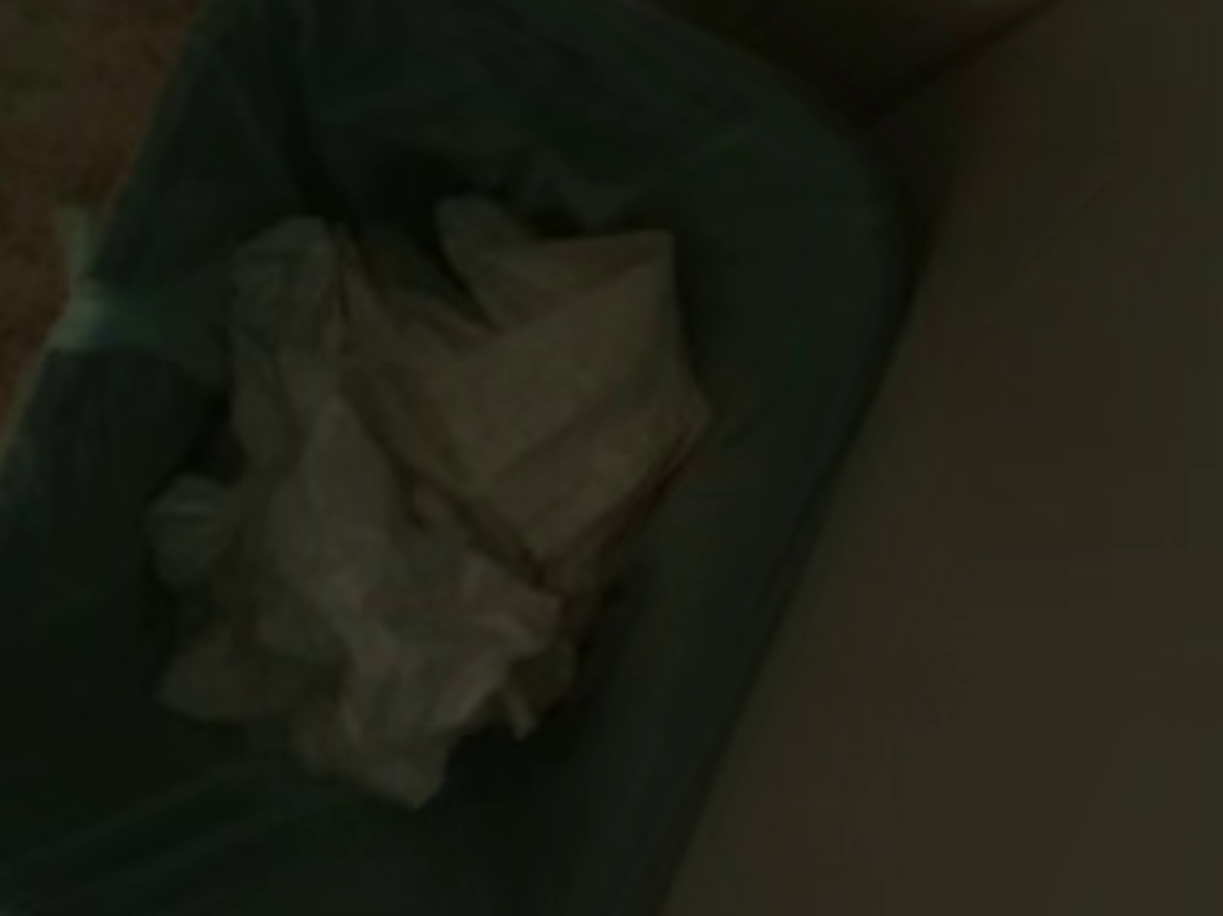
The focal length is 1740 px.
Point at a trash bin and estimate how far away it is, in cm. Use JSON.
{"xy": [383, 65], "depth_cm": 64.3}
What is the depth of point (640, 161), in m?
0.677
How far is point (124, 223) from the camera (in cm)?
59.5
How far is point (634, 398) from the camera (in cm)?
80.8
